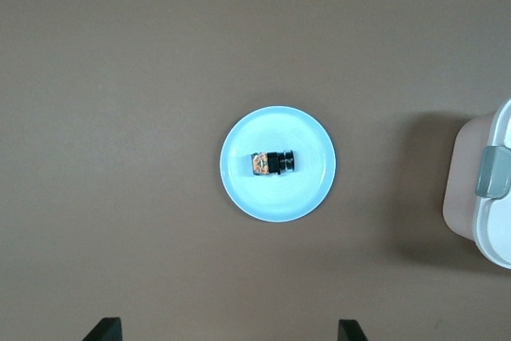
Width of the light blue plate please.
A) 0.185 m B) 0.092 m C) 0.046 m
A
Hey, which is nearer the camera, the light blue plate or the white container?
A) the light blue plate B) the white container
B
